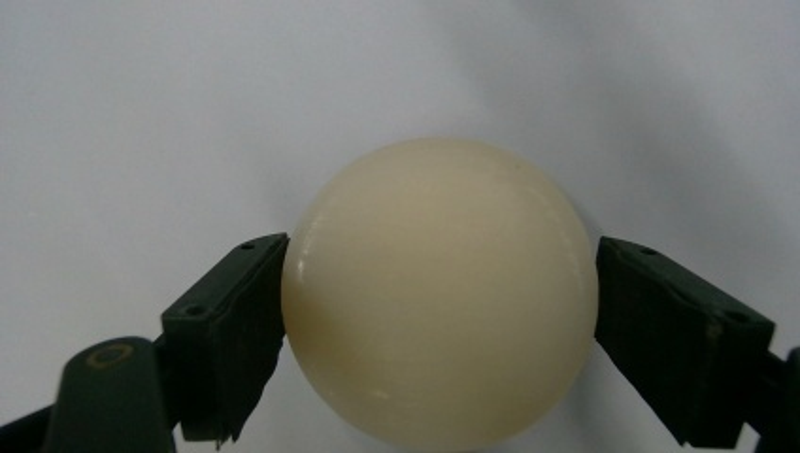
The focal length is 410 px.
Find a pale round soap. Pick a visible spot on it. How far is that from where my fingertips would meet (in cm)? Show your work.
Where the fingertips would meet: at (431, 250), depth ≈ 11.2 cm
Pale round soap: at (440, 276), depth ≈ 7.5 cm
Forward = object depth - fingertip depth = 7.5 - 11.2 = -3.7 cm
Right of the fingertips ≈ -0.1 cm
Down from the fingertips ≈ 0.3 cm
Distance = sqrt(forward^2 + right^2 + down^2) = sqrt((-3.7)^2 + (-0.1)^2 + 0.3^2) = 3.7 cm
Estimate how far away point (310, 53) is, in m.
0.113
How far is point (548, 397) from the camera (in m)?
0.075
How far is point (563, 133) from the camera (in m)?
0.110
